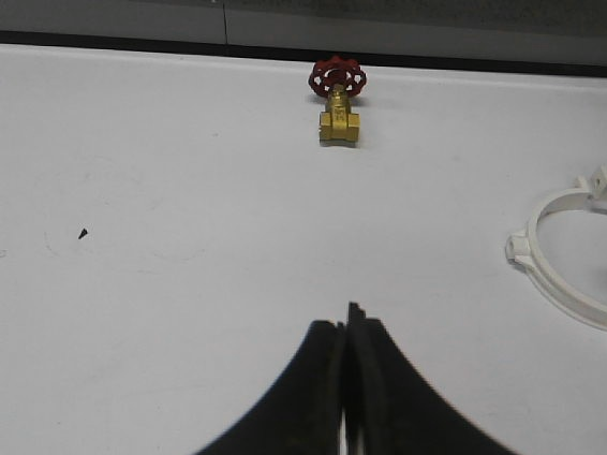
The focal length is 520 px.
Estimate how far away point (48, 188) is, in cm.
40.2
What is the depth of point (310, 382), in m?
0.092
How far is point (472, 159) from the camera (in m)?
0.471
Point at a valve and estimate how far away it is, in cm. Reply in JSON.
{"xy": [337, 79], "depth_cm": 47.9}
